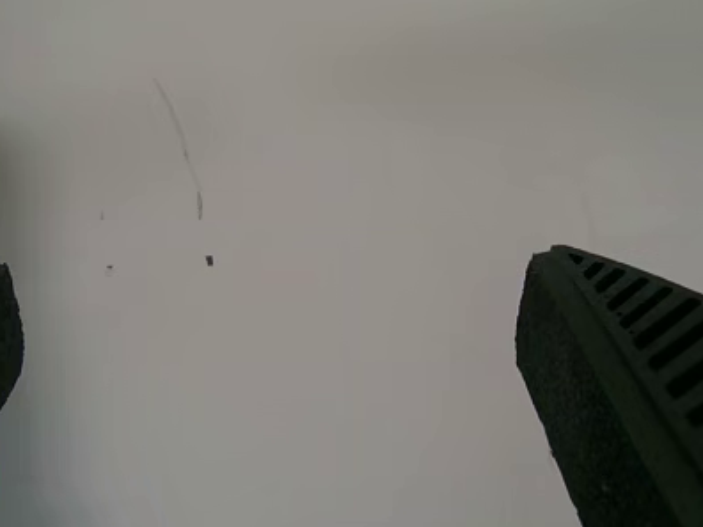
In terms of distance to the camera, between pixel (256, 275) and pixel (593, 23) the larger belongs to pixel (593, 23).
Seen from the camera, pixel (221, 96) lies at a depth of 43.5 cm.
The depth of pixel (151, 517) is 36.6 cm.
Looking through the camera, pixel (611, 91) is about 45.6 cm away.
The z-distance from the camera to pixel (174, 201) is 41.4 cm.
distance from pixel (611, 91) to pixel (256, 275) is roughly 26.2 cm
